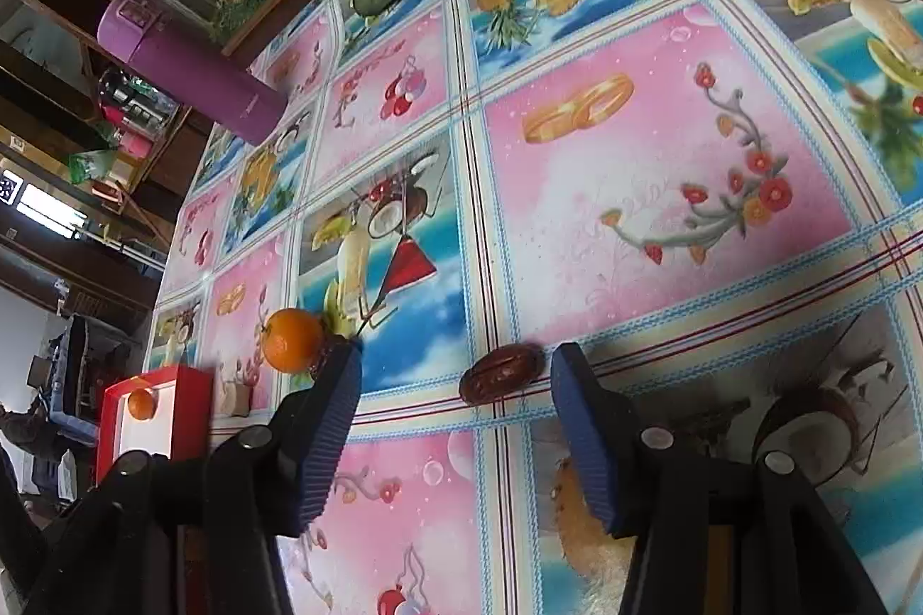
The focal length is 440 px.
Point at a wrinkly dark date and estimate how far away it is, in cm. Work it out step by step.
Position in the image: (508, 367)
Edges: (491, 351), (509, 392)
Span in pixels = sqrt((509 - 491)^2 + (392 - 351)^2) = 45 px
Physical span ≈ 1.5 cm
Distance from the camera = focal length * physical span / span in pixels = 440 * 1.5 / 45 = 14.7 cm
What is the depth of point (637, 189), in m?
0.15
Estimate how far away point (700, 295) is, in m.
0.12
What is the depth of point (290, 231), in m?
0.29
